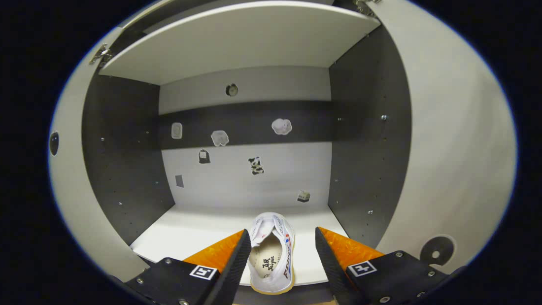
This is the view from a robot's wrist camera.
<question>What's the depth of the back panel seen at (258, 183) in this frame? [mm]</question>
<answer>~417 mm</answer>
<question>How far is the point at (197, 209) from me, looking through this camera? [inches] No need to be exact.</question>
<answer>~17 in</answer>
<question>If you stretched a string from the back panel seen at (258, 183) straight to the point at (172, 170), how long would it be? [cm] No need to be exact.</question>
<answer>~27 cm</answer>
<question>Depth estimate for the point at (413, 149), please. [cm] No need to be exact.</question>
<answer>~11 cm</answer>
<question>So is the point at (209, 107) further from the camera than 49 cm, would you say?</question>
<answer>no</answer>
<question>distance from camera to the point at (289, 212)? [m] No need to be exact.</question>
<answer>~0.41 m</answer>
